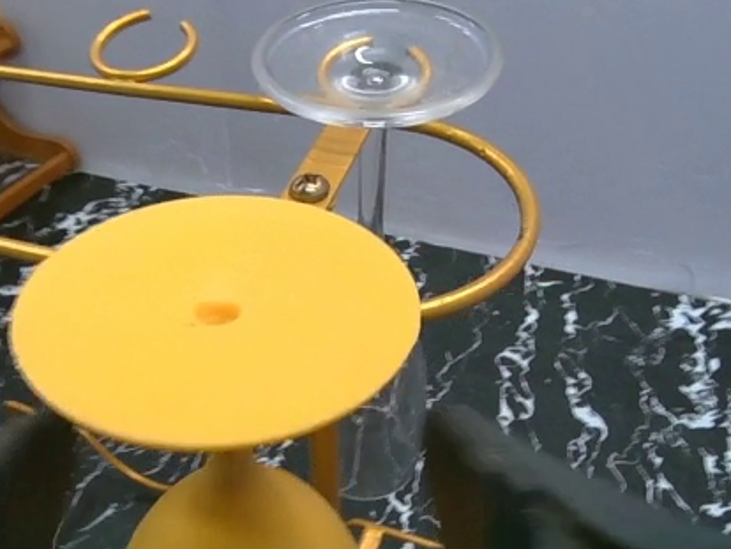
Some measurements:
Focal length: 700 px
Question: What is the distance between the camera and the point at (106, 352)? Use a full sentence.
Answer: From where the picture was taken, the point at (106, 352) is about 11.5 cm away.

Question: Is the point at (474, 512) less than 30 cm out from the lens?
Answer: yes

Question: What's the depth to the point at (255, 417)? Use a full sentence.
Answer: The depth at the point at (255, 417) is 10.6 cm.

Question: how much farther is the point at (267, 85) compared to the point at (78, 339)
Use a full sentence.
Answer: The distance from the camera to the point at (267, 85) exceeds that to the point at (78, 339) by 7.6 cm.

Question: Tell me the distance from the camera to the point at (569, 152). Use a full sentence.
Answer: The picture puts the point at (569, 152) at a depth of 64.3 cm.

